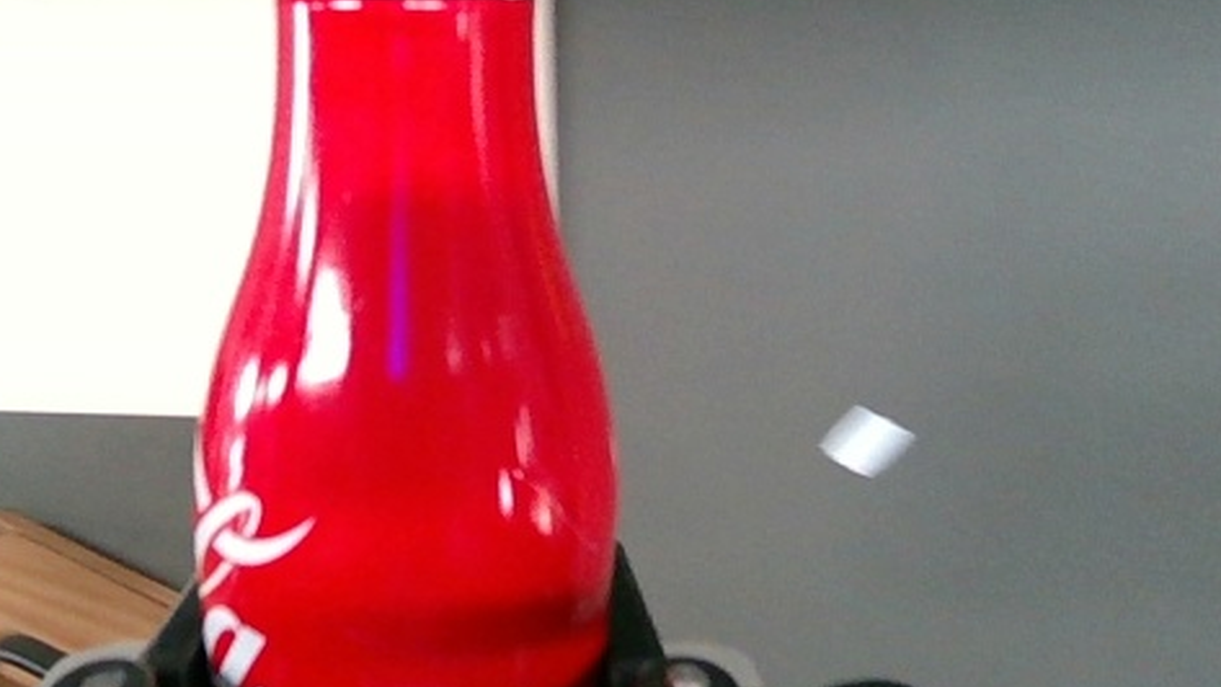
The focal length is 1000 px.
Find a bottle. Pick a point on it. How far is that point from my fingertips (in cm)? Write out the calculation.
Where the fingertips would meet: pixel (406, 591), depth ≈ 15.5 cm
Bottle: pixel (409, 468), depth ≈ 10.9 cm
Forward = object depth − fingertip depth = 10.9 − 15.5 = -4.6 cm
Right of the fingertips ≈ 0.3 cm
Down from the fingertips ≈ -2.9 cm
Total distance = √(forward² + right² + down²) = √((-4.6)² + 0.3² + (-2.9)²) = 5.4 cm
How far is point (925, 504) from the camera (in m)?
0.459
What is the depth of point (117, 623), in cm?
49.1
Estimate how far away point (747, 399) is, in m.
0.465
